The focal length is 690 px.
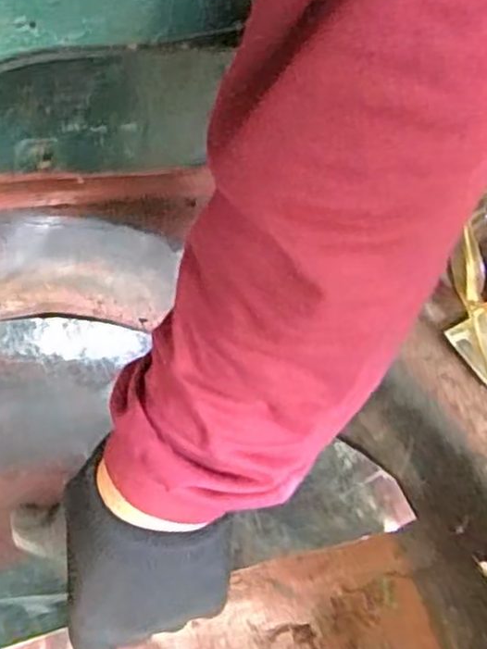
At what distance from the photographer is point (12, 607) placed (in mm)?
413

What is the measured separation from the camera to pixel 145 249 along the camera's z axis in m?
0.526

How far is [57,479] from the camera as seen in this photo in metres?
0.483

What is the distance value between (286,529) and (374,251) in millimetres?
305

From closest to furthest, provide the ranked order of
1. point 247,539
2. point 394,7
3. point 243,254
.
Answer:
point 394,7, point 243,254, point 247,539

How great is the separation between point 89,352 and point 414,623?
0.991ft

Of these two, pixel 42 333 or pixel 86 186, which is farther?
pixel 42 333

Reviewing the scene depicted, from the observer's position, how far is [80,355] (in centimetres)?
57.4

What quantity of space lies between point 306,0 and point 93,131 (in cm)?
23.7

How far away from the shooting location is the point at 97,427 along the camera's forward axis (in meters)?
0.533

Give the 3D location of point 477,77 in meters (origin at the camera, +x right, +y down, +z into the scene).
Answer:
(0.065, -0.070, 0.200)

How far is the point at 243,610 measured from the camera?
522 mm

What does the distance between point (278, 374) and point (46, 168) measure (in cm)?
22.6

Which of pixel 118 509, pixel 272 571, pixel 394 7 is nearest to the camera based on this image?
pixel 394 7

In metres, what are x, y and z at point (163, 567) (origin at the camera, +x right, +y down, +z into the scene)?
(-0.043, 0.123, 0.374)

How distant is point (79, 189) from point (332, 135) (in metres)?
0.298

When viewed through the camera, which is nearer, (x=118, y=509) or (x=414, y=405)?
(x=118, y=509)

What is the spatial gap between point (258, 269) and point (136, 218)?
10.49 inches

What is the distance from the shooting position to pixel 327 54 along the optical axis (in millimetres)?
198

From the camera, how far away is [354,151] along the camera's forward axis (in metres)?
0.216

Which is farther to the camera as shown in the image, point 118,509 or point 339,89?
point 118,509

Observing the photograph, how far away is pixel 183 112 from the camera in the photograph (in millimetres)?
402

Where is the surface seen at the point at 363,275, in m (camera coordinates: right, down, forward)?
(0.039, -0.018, 0.240)
